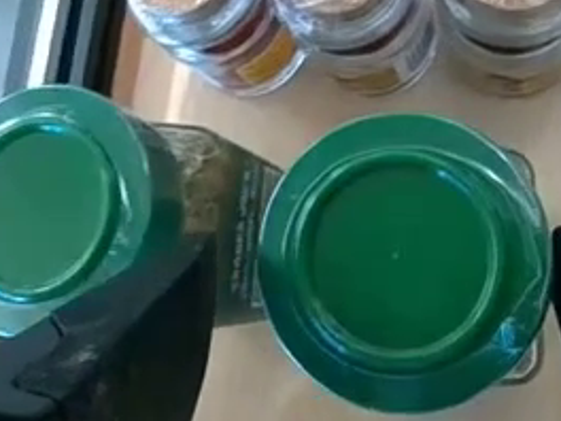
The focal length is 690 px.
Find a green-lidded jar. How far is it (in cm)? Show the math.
Pixel: (398, 260)
Opposite edges: (404, 115), (404, 413)
Size in the image = 413 − 115 = 298 px
Actual size ≈ 4.3 cm
Distance = focal length × actual size ÷ size in the image = 690 × 4.3 ÷ 298 = 10.0 cm
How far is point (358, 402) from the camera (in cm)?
9.8
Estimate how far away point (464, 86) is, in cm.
21.2
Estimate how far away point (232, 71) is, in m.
0.207
